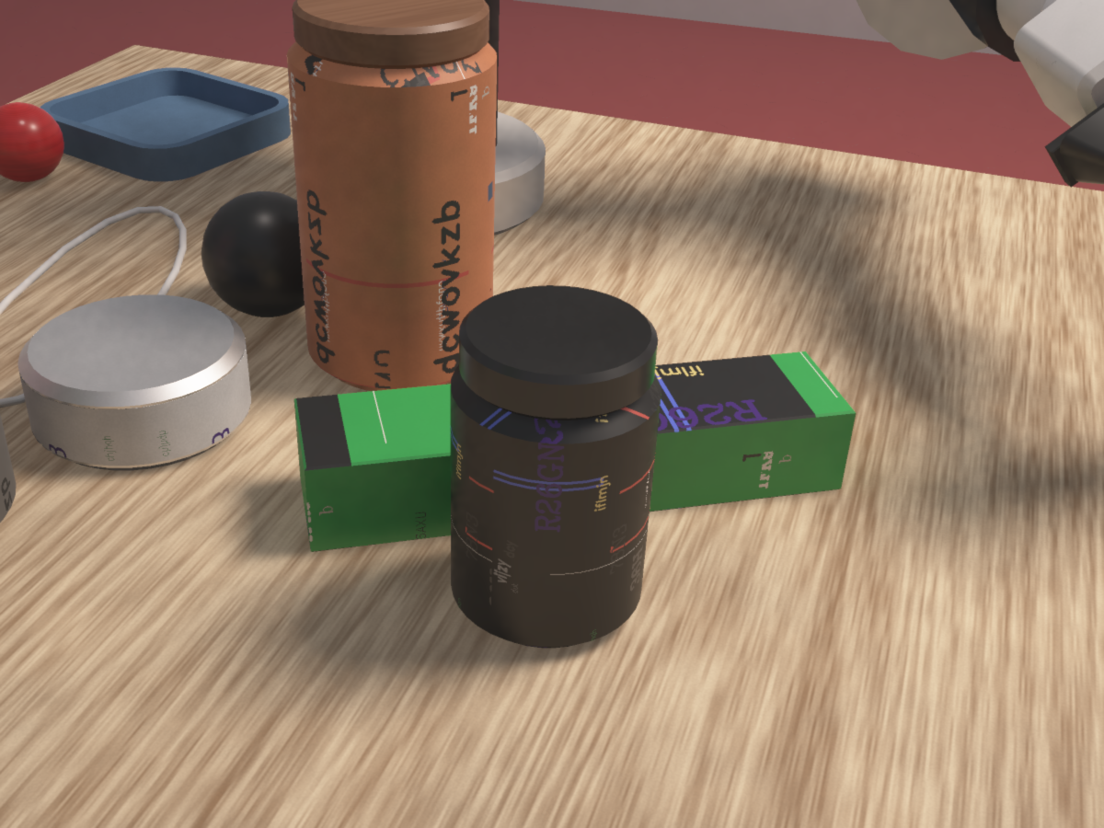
Relative to the camera, is the can at [135, 382] nearer than the ball at [28, 143]? Write 1 for yes and 0 for no. -> 1
Please tell me the depth of the jar at [393, 182] as seen from the camera. -> 48.2 cm
Tell me the distance from the viewpoint to the spot at pixel [377, 425]. -> 45.3 cm
How far is the spot at pixel [32, 169] from me, looking through this camera? -> 69.4 cm
Which is nearest the camera out of the spot at pixel [128, 720] and the spot at pixel [123, 235]? -> the spot at pixel [128, 720]
Is the spot at pixel [831, 69] or the spot at pixel [1064, 427] the nearer one? -> the spot at pixel [1064, 427]
